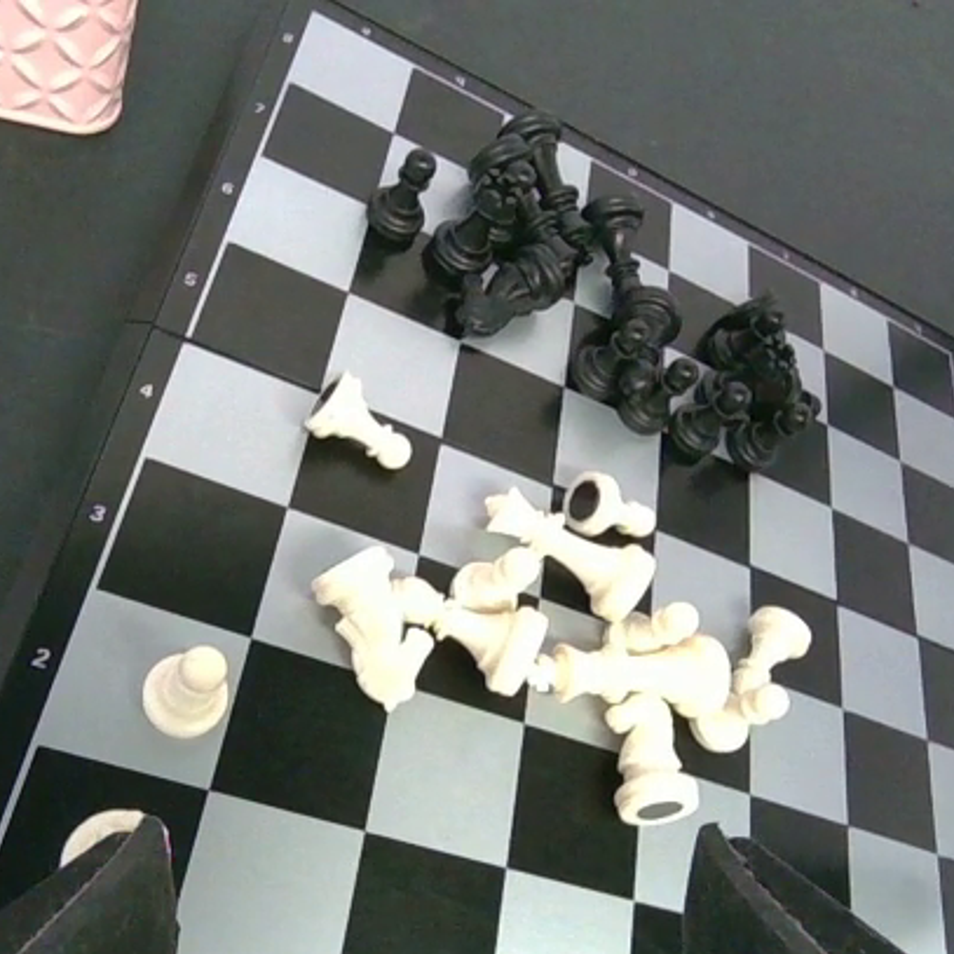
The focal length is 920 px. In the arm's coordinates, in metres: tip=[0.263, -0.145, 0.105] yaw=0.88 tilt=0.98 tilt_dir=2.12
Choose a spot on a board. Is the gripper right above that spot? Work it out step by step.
Board: at (432, 927)
Spot straight below the gripper: (235, 940)
Gap right in the image ~ 0.039 m
Gap up in the image ~ 0.003 m
Image right, in the arm's axes = (cos(yaw), sin(yaw)) = (cos(0.88), sin(0.88)) = (0.637, 0.771)
Image up, in the arm's axes = (-sin(yaw), cos(yaw)) = (-0.771, 0.637)
Move = gap right * image right + gap up * image up = 0.039 * (0.637, 0.771) + 0.003 * (-0.771, 0.637) = (0.023, 0.032) m
New position = tip + move = (0.263, -0.145) + (0.023, 0.032) = (0.286, -0.113) m
Distance to move = sqrt(0.023**2 + 0.032**2) = 0.039 m
Lined up (within 0.02 m)? 0.039 >= 0.02, so no
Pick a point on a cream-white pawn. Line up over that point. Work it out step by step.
Cream-white pawn: at (343, 416)
Spot straight below the gripper: (235, 940)
Gap right in the image ~ 0.010 m
Gap up in the image ~ 0.107 m
Image right, in the arm's axes = (cos(yaw), sin(yaw)) = (cos(0.88), sin(0.88)) = (0.637, 0.771)
Image up, in the arm's axes = (-sin(yaw), cos(yaw)) = (-0.771, 0.637)
Move = gap right * image right + gap up * image up = 0.010 * (0.637, 0.771) + 0.107 * (-0.771, 0.637) = (-0.076, 0.076) m
New position = tip + move = (0.263, -0.145) + (-0.076, 0.076) = (0.187, -0.069) m
Distance to move = sqrt((-0.076)**2 + 0.076**2) = 0.107 m
Lined up before moving (within 0.02 m)? 0.107 >= 0.02, so no
